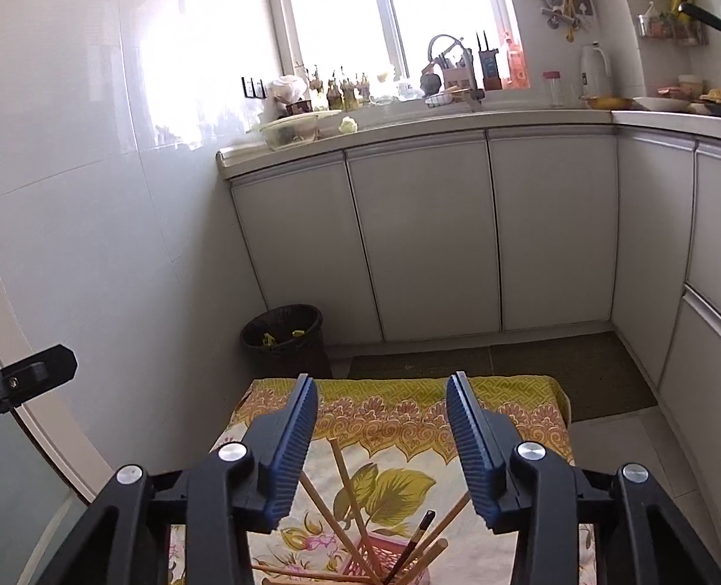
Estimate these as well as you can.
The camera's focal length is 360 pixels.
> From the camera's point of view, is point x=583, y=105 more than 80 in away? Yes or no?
no
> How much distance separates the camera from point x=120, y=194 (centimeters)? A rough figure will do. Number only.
66
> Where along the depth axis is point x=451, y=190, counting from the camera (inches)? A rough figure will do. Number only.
38
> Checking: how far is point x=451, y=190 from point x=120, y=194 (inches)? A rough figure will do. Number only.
33
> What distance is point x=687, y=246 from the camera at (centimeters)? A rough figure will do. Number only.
53
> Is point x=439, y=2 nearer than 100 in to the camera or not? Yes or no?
yes
